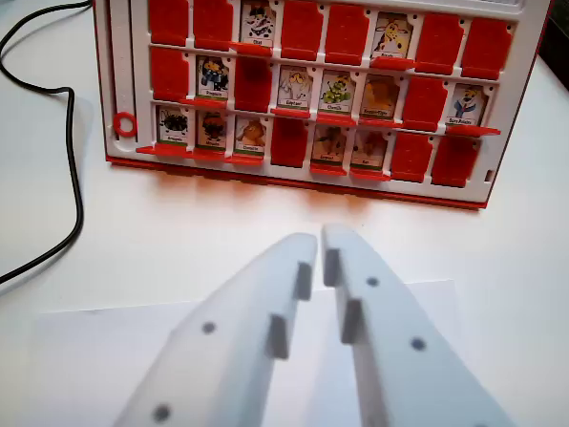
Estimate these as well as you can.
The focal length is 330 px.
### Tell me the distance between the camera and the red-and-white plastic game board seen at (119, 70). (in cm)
Roughly 24.8 cm

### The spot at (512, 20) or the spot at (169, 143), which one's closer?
The spot at (512, 20)

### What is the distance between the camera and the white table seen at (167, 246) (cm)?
Roughly 25.1 cm

